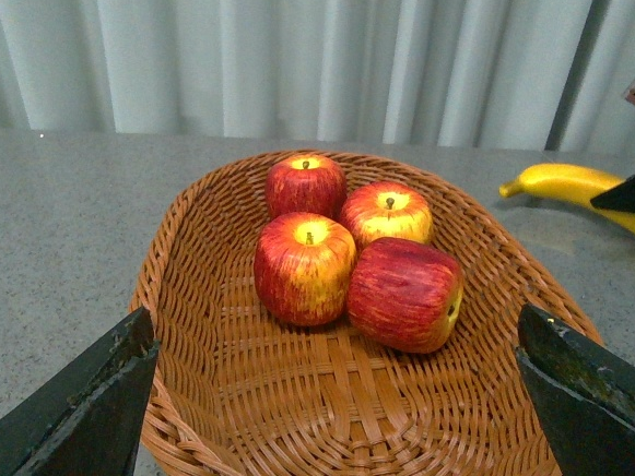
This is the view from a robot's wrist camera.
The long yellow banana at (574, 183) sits 0.444 metres from the gripper's fingertips.
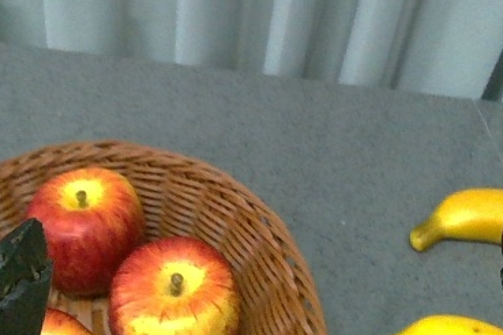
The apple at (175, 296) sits 0.190 metres from the gripper's fingertips.
